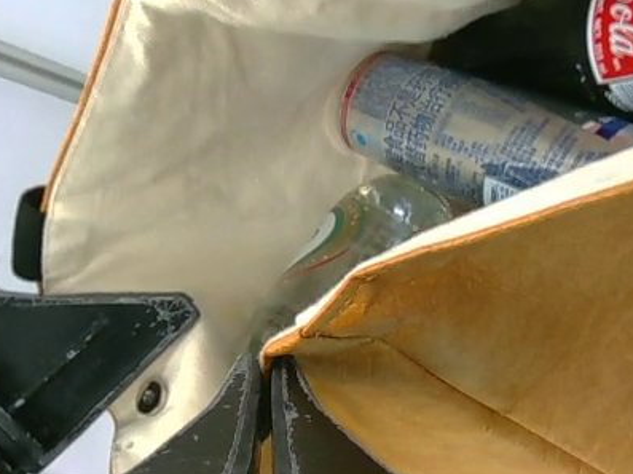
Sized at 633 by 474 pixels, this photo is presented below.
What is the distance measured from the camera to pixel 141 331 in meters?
0.24

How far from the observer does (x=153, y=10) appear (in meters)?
0.21

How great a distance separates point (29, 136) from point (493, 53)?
592mm

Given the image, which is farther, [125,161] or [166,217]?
[166,217]

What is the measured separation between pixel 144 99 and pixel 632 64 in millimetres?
167

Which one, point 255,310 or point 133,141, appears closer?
point 133,141

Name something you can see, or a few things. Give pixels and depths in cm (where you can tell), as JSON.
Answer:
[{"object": "clear bottle", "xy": [356, 237]}, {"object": "silver can", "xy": [460, 125], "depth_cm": 25.4}]

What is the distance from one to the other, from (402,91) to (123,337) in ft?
0.50

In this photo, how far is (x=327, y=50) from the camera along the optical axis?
272mm

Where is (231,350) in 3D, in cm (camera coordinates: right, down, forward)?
(-3.7, 4.9, 26.8)

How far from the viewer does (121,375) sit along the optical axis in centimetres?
23.2

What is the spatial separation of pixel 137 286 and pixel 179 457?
0.18 m

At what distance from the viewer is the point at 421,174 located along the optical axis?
273 mm

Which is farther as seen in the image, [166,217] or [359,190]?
[359,190]

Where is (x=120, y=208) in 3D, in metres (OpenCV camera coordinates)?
(-0.077, -0.011, 0.244)

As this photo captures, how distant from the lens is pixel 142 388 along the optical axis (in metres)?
0.25

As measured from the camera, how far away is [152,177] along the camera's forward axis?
0.25 meters

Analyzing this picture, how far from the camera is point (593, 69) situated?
0.23 m
